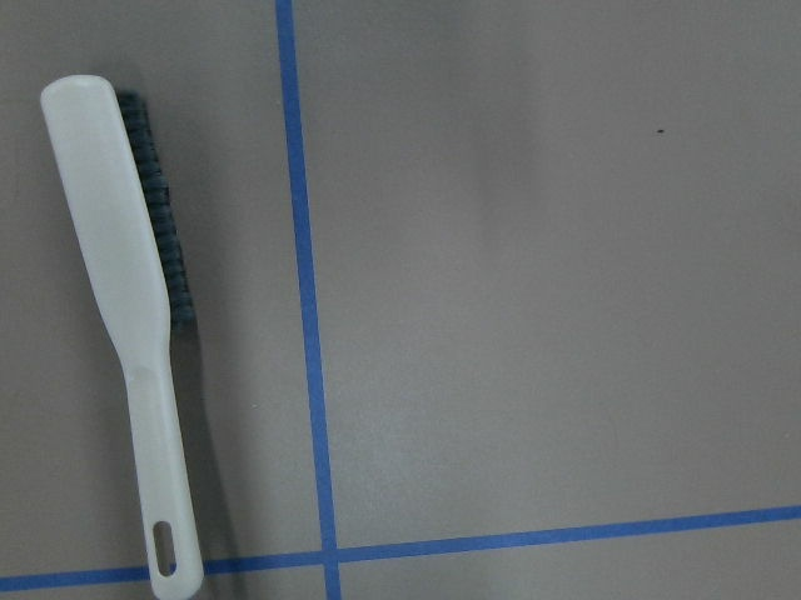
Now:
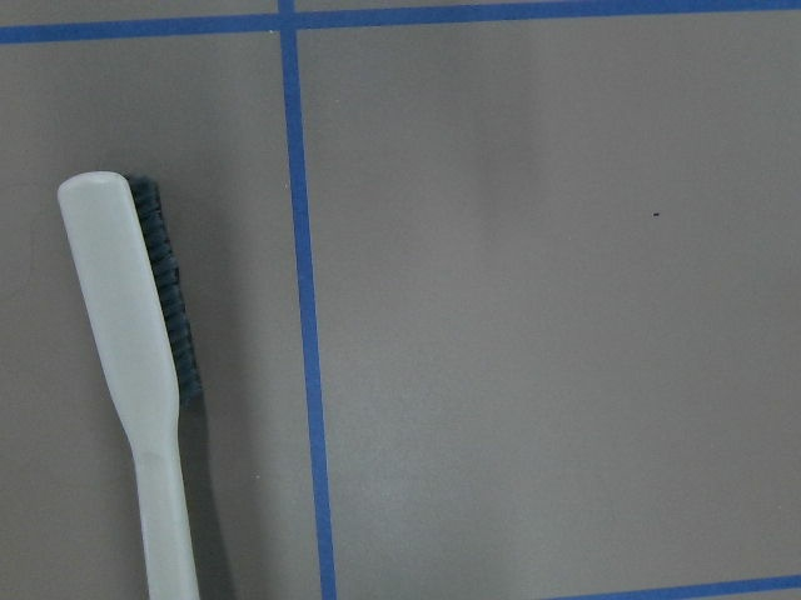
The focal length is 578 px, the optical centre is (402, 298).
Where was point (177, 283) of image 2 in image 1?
[167, 203]
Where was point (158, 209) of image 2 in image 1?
[146, 126]
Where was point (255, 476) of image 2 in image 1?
[250, 405]
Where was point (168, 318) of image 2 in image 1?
[158, 234]
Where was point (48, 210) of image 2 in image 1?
[32, 128]
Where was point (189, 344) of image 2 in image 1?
[180, 266]
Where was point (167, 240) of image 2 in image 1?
[155, 159]
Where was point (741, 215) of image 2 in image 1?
[746, 132]
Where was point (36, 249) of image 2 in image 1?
[21, 168]
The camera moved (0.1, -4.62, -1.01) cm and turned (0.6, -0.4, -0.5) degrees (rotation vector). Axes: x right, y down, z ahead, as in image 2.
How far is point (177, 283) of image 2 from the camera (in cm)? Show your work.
Match in image 1: (167, 203)
Lens distortion: small
With the camera's turn undone = (167, 203) rotated by (-0.6, 0.4, 0.5) degrees = (173, 207)
Parallax in y = 207 - 283 = -76 px
Pixels from centre = 207 - 298 = -91 px
Depth = (focal length · move down - pixels from centre · move ahead) / parallax = (578 · (-4.62) - (-91) · (-1.01)) / (-76) = (-2670.36 - 91.91) / (-76) = -2762.27 / (-76) = 36.3 cm
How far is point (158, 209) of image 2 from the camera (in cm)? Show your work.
Match in image 1: (146, 126)
Lens distortion: small
With the camera's turn undone = (146, 126) rotated by (-0.6, 0.4, 0.5) degrees = (153, 131)
Parallax in y = 131 - 209 = -78 px
Pixels from centre = 131 - 298 = -167 px
Depth = (focal length · move down - pixels from centre · move ahead) / parallax = (578 · (-4.62) - (-167) · (-1.01)) / (-78) = (-2670.36 - 168.67) / (-78) = -2839.03 / (-78) = 36.4 cm
